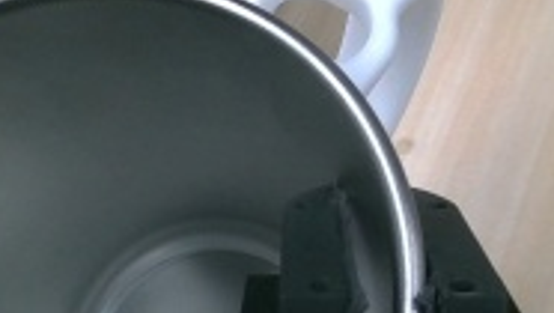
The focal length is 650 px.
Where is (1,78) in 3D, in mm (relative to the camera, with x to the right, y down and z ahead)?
(-52, -14, 124)

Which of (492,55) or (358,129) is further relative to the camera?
(492,55)

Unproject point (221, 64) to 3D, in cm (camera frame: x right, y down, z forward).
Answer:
(-1.0, -1.7, 11.9)

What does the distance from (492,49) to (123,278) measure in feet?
0.494

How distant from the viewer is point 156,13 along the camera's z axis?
4.48 inches

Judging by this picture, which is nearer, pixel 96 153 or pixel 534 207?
pixel 96 153

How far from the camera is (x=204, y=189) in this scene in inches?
6.37

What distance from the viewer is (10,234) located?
15.0 cm

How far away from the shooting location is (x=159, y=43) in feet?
0.397

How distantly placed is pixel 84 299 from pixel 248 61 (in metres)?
0.089

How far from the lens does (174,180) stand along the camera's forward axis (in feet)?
0.528

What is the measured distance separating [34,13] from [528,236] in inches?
6.01

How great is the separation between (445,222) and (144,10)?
62 mm

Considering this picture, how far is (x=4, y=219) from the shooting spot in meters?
0.147

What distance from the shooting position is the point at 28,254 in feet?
0.511

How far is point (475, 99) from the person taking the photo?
0.734 feet

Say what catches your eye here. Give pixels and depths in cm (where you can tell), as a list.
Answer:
- steel mug [16, 275]: 15.5 cm
- white handle [364, 7]

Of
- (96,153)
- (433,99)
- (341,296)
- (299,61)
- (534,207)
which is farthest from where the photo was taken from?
(433,99)
